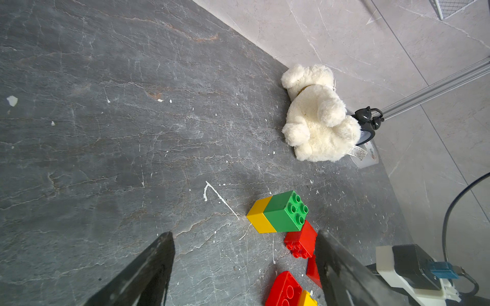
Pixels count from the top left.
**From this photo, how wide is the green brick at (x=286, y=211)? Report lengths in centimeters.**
It measures about 4.8 cm.

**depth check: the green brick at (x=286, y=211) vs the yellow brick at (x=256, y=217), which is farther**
That would be the yellow brick.

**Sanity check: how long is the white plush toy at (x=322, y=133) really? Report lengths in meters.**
Around 0.226 m long.

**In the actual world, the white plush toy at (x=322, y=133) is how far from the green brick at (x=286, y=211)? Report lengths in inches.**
The distance is about 8.3 in.

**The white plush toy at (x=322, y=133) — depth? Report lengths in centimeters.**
Roughly 35.1 cm.

